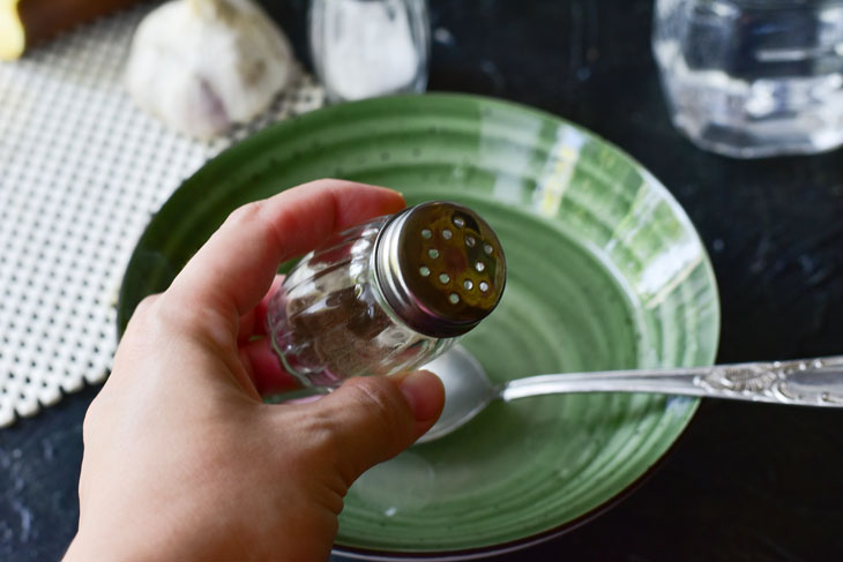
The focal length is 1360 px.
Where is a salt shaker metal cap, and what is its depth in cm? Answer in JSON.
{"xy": [439, 268], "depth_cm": 31.0}
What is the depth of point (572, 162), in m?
0.414
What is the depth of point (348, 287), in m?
0.346
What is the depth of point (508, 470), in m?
0.371
